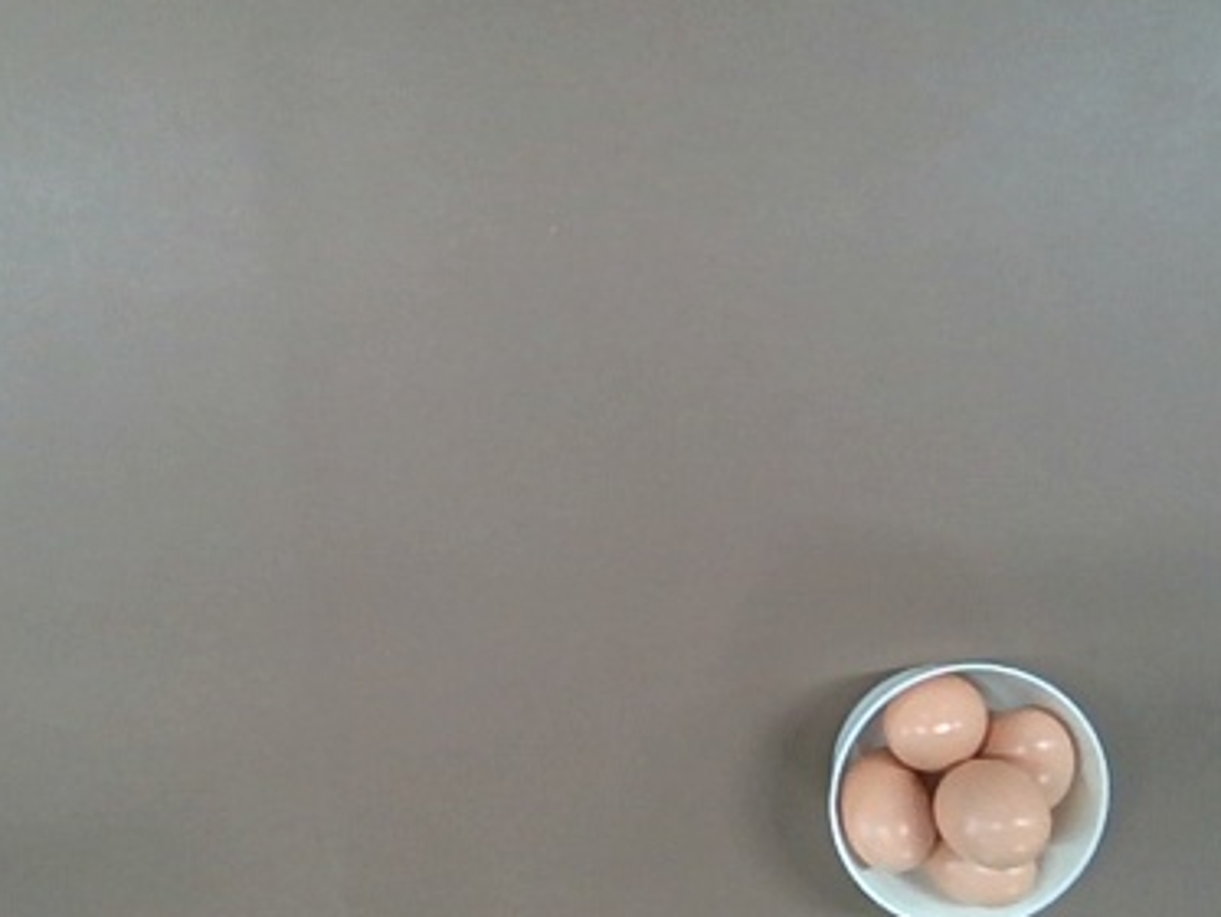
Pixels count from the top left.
From the viewpoint of this photo, the orange-brown egg at (937, 718) is 20.7in away.
The orange-brown egg at (937, 718) is roughly 1.8in across.
The width across the brown egg at (888, 823) works out to 1.4in.
